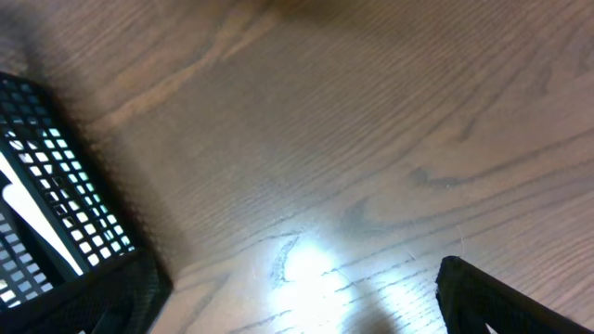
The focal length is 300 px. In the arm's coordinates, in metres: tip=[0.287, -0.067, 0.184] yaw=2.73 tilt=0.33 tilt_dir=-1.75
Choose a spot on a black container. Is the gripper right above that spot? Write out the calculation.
Black container: at (56, 223)
Spot straight below the gripper: (311, 179)
Offset right in the picture ≈ -0.194 m
Offset up in the picture ≈ -0.025 m
Picture right, in the arm's axes = (cos(yaw), sin(yaw)) = (cos(2.73), sin(2.73)) = (-0.916, 0.400)
Picture up, in the arm's axes = (-sin(yaw), cos(yaw)) = (-0.400, -0.916)
Move = offset right × picture right + offset up × picture up = -0.194 × (-0.916, 0.400) + (-0.025) × (-0.400, -0.916) = (0.188, -0.055) m
Goal = tip + move = (0.287, -0.067) + (0.188, -0.055) = (0.475, -0.122) m
Length of the move = √(0.188² + (-0.055)²) = 0.196 m
Lined up (within 0.02 m)? 0.196 ≥ 0.02, so no
